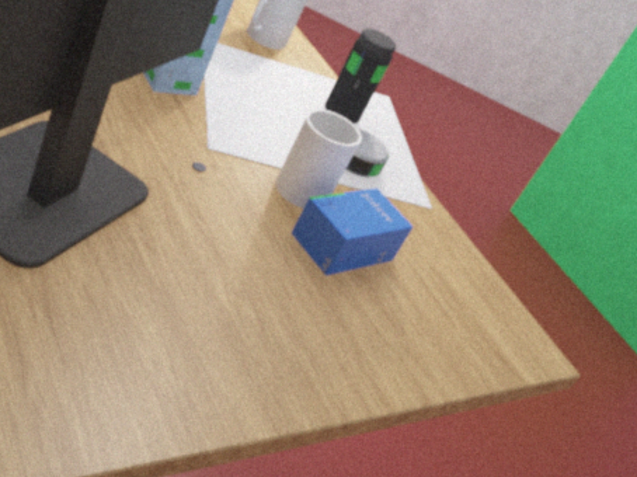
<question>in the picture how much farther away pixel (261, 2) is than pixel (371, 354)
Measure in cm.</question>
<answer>~42.4 cm</answer>
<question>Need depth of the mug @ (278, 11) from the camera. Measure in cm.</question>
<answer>~140.5 cm</answer>
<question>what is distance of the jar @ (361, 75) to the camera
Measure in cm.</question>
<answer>~128.0 cm</answer>
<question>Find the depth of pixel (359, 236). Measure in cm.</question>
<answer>~100.4 cm</answer>
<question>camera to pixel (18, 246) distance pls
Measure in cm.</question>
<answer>~83.7 cm</answer>
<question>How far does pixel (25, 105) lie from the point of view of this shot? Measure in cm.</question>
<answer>~79.0 cm</answer>
